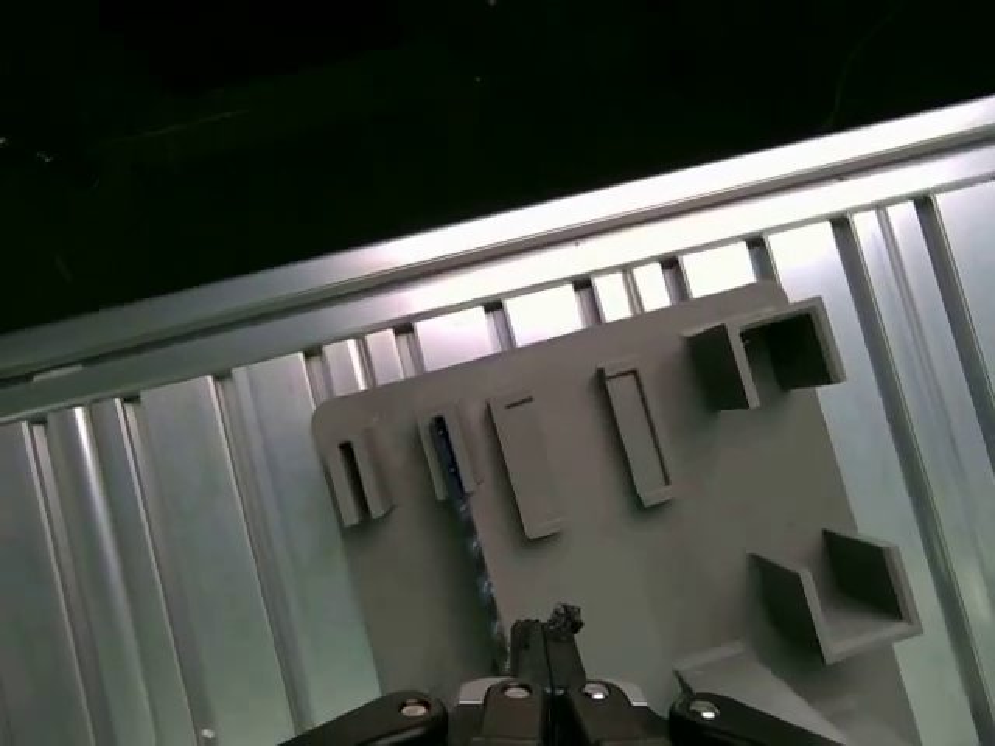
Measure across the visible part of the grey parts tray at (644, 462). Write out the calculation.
Real size ≈ 20.5 cm
Edge pixels: (370, 637), (848, 509)
Apparent size = √((848 - 370)² + (637 - 509)²) = 495 px
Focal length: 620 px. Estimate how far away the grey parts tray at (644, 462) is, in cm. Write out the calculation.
Distance = focal length · real size / apparent size = 620 · 20.5 / 495 = 25.7 cm
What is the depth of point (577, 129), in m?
1.059
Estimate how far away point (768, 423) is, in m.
0.258
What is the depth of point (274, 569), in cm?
25.3
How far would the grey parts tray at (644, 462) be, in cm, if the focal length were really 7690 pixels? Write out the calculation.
Distance = focal length · real size / apparent size = 7690 · 20.5 / 495 = 318.5 cm
